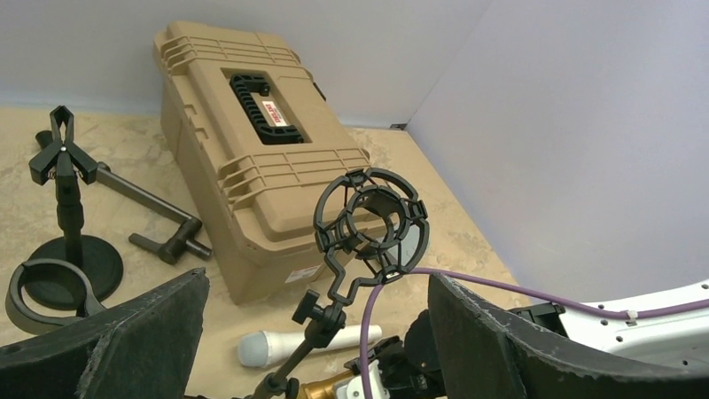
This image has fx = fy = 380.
(1) Give the distance from the end effector fingertips to the white microphone at (266, 348). (in m)
Solution: around 0.395 meters
(2) If the end effector travels 0.26 meters straight along where it's pointed, does it stop short of the black clip stand at (63, 160)? Yes or no?
Solution: no
(3) How far must I translate sideways so my jaws align with the black clip stand at (63, 160)? (in m)
Solution: left: 0.244 meters
